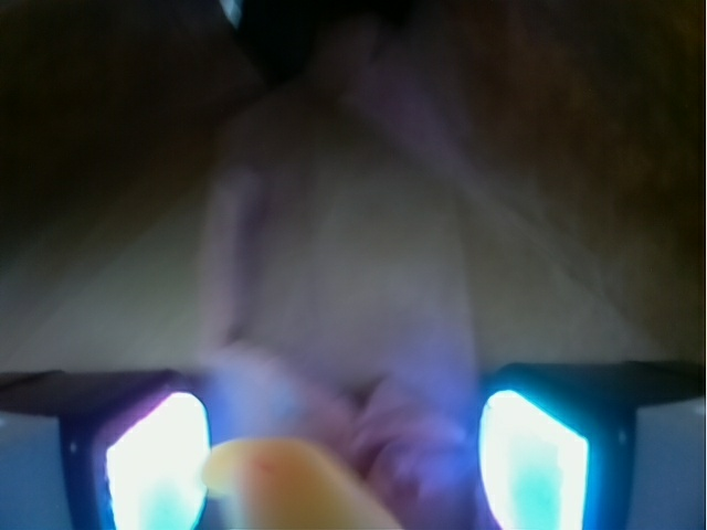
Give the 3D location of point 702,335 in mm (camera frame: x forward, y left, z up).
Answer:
(70, -80, -14)

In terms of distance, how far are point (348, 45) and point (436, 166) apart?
0.03 metres

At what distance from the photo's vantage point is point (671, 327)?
7.2 centimetres

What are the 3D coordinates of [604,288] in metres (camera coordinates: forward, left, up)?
(0.076, -0.058, -0.004)

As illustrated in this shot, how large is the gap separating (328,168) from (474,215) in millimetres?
34

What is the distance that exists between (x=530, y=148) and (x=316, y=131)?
4.8cm

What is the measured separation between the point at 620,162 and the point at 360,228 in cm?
5.9

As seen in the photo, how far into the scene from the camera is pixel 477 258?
77mm

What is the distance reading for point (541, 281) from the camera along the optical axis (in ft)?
0.25

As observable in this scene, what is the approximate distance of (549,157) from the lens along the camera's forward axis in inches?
3.07

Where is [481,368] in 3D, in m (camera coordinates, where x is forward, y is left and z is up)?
(0.072, -0.029, -0.020)

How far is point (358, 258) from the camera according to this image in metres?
0.08

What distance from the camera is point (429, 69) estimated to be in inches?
3.12

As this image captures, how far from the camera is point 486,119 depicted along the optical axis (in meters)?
0.08

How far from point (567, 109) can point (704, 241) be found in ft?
0.14

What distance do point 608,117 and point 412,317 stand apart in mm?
62

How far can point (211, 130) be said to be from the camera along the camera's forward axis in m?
0.08

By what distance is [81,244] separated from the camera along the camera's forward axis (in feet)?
0.24
